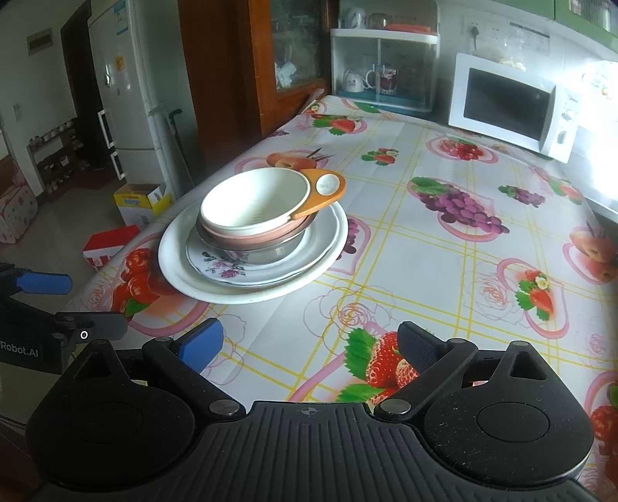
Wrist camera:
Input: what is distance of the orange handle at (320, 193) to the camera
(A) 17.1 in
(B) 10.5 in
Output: (B)
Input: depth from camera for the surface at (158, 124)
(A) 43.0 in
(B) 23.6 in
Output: (A)
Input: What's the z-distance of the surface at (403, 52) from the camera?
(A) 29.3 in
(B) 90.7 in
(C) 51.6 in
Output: (A)
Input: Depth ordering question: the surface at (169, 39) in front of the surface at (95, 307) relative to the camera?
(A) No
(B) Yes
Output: (A)
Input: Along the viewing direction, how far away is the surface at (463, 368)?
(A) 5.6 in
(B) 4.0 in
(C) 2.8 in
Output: (C)
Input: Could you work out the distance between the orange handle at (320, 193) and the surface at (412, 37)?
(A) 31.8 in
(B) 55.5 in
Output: (A)
